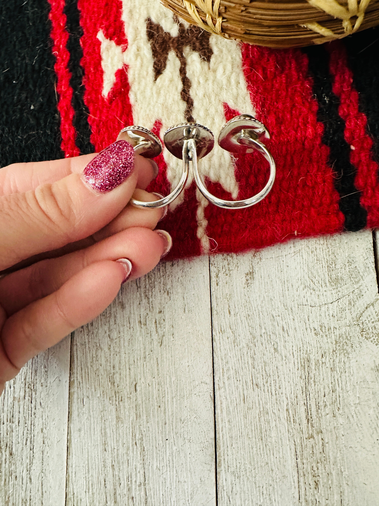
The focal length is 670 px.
End to end, the adjustable knuckle ring seen at (199, 148) spans about 4.4 cm.
From where the picture was taken, the adjustable knuckle ring seen at (199, 148) is about 19.3 cm away.
